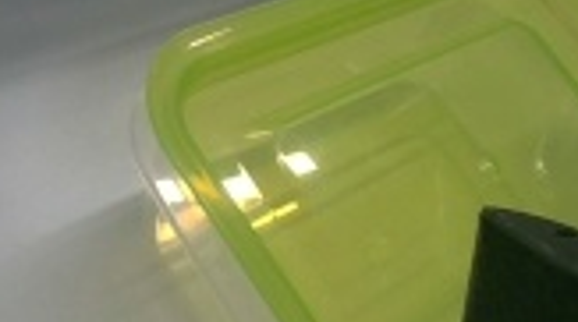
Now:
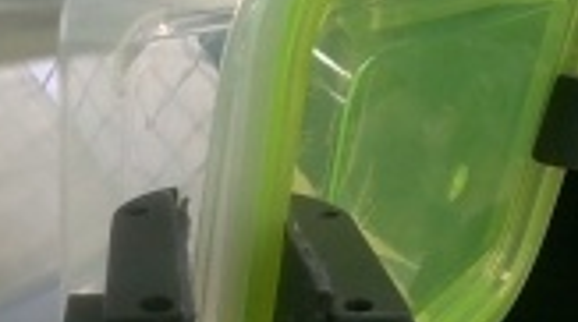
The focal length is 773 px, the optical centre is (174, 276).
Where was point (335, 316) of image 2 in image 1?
on the gripper
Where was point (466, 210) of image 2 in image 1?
moved
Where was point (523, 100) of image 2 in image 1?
moved
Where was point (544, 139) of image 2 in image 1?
moved
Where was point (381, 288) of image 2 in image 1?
on the gripper
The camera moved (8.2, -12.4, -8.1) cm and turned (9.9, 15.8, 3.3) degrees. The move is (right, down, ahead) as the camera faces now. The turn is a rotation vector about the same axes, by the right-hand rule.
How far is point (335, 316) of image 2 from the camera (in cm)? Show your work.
Same point in image 1: it moves with the camera, so can't triangulate
Depth ~ 8.3 cm
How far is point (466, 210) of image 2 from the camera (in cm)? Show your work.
Same point in image 1: it moved, so can't triangulate
Depth ~ 20.1 cm
